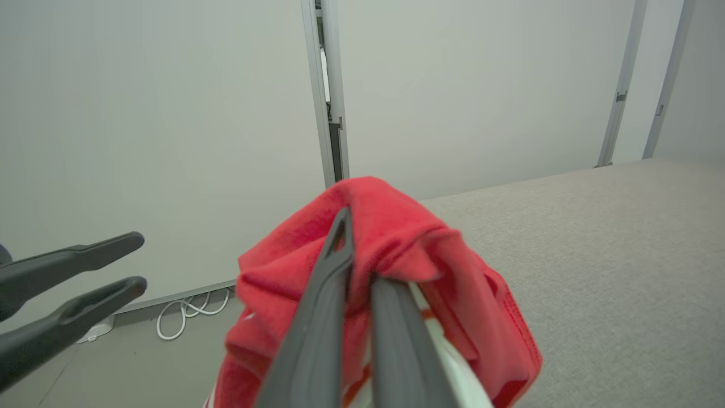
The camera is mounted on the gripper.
The surface at (434, 68) is less than 1 m from camera, true?
Answer: yes
Going by depth from the camera, is the surface at (585, 339) the nearer one relative to the surface at (575, 175)?
Answer: yes
What's the distance to the surface at (150, 222) from the camera position? No need to be exact. Tell me briefly.
Answer: 0.70 m, roughly.
What depth would a depth sensor at the camera report for the surface at (72, 327)? No need to be exact. Tell me briefly.
Answer: About 0.12 m from the camera.
The surface at (618, 279) — depth? No need to be exact. Tell me briefly.
Answer: About 0.30 m from the camera.
what is distance of the surface at (203, 237) to the camera
No need to be exact. Tell me briefly.
Answer: About 0.75 m.
